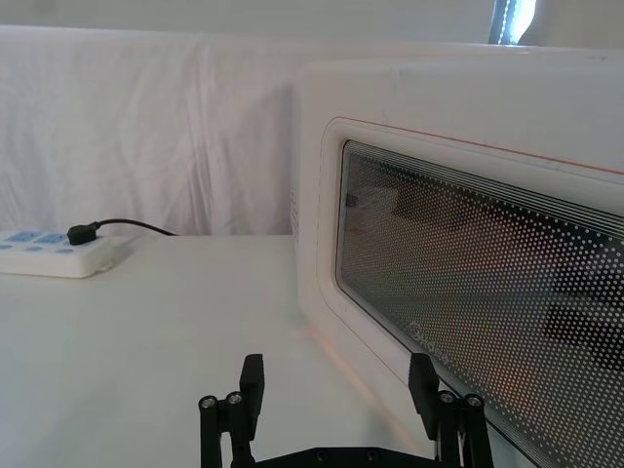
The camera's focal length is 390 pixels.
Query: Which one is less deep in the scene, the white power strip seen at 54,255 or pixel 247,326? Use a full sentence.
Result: Looking at the white power strip seen at 54,255 and pixel 247,326, the camera sits closer to pixel 247,326.
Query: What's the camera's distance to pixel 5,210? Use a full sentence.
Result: The estimated depth of pixel 5,210 from the camera is 63.2 cm.
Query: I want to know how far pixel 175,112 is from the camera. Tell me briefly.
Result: Measured from the camera, pixel 175,112 is 61.2 cm away.
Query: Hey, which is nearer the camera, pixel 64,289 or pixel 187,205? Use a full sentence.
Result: Comparing pixel 64,289 and pixel 187,205, the smaller distance from the camera belongs to pixel 64,289.
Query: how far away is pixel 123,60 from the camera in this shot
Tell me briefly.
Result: The z-distance from the camera to pixel 123,60 is 57.9 cm.
